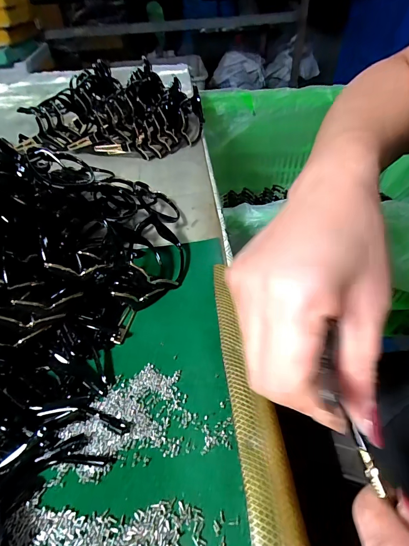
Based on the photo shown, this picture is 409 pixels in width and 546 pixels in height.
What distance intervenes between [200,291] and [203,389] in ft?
0.299

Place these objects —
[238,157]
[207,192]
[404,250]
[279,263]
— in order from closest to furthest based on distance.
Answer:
[279,263]
[207,192]
[404,250]
[238,157]

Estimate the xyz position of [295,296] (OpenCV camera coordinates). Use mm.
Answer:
(37, 9, 132)

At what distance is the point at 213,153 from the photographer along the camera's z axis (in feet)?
2.841

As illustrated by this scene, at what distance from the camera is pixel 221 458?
0.206 m

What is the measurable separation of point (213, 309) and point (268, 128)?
684 millimetres

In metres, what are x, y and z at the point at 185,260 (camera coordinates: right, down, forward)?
(-0.019, -0.013, 0.324)

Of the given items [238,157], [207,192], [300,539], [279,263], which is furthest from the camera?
[238,157]

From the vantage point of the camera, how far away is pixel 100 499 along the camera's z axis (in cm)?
19.5

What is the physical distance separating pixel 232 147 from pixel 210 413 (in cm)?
76.5

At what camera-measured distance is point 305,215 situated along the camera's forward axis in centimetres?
15.9

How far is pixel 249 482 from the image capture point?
19.5 cm

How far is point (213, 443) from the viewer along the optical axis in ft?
0.698

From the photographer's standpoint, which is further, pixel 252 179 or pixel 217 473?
pixel 252 179

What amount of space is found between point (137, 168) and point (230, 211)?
0.141 metres

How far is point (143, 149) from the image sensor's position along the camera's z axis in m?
0.444

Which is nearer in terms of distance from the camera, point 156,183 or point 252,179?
point 156,183

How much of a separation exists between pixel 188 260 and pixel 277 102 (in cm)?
64.9

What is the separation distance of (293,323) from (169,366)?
143mm

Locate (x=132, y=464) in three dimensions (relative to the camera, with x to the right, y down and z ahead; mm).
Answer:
(-46, 122, 206)

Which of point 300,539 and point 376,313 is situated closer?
point 376,313

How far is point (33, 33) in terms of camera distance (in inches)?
85.80

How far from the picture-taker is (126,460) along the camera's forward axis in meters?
0.208
